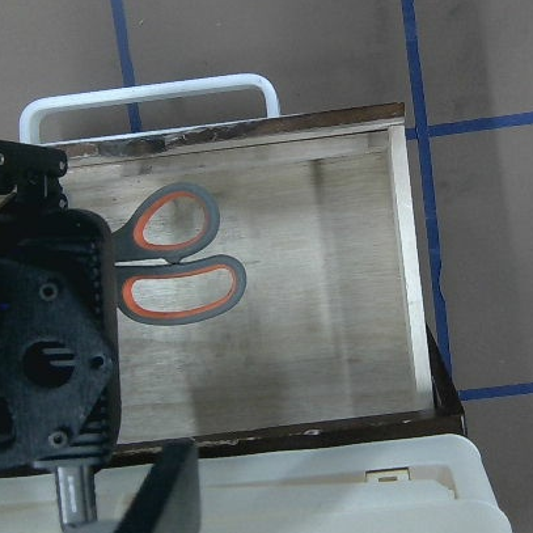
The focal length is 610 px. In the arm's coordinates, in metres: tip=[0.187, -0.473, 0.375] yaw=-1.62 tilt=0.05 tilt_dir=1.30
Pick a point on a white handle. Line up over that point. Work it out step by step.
White handle: pixel (45, 106)
Where the gripper would land: (370, 281)
Error right in the image: about -0.210 m
Error up in the image: about 0.121 m
Image right, in the arm's axes = (cos(yaw), sin(yaw)) = (cos(-1.62), sin(-1.62)) = (-0.049, -0.999)
Image up, in the arm's axes = (-sin(yaw), cos(yaw)) = (0.999, -0.049)
Move = error right * image right + error up * image up = -0.210 * (-0.049, -0.999) + 0.121 * (0.999, -0.049) = (0.131, 0.204) m
New position = tip + move = (0.187, -0.473) + (0.131, 0.204) = (0.318, -0.269) m
Length of the move = sqrt(0.131^2 + 0.204^2) = 0.242 m
Lined up already (within 0.02 m)? 0.242 >= 0.02, so no
